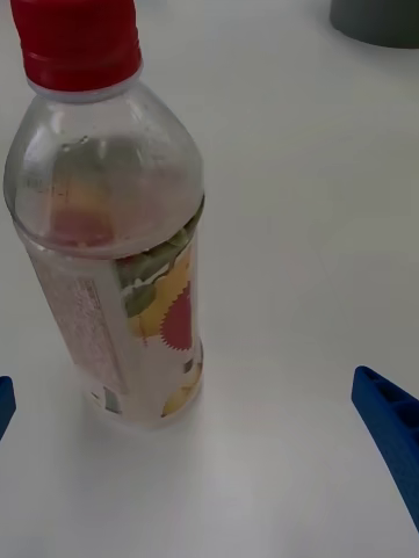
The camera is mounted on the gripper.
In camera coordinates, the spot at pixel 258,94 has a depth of 45.7cm.
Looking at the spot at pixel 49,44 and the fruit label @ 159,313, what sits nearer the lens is the spot at pixel 49,44.
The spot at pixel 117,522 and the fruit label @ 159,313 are 11.1cm apart.
